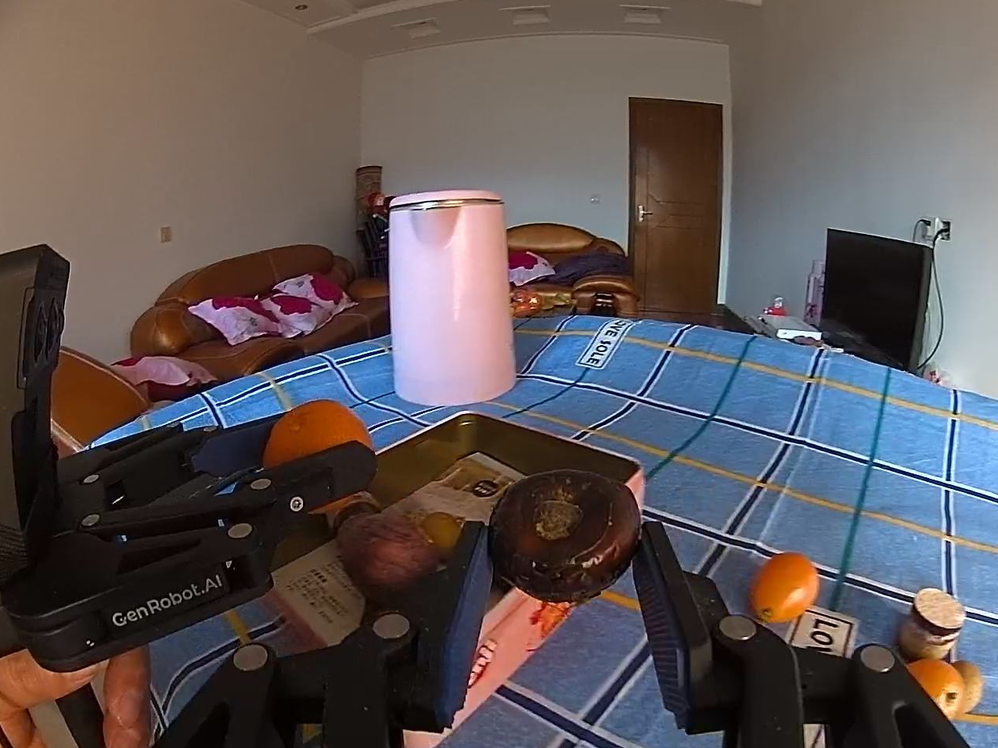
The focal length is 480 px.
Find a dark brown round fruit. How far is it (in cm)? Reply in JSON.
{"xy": [563, 530], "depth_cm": 10.9}
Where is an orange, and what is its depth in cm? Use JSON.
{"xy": [786, 583], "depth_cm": 20.8}
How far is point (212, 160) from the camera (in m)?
2.222
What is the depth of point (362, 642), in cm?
7.0
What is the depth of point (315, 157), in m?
3.288
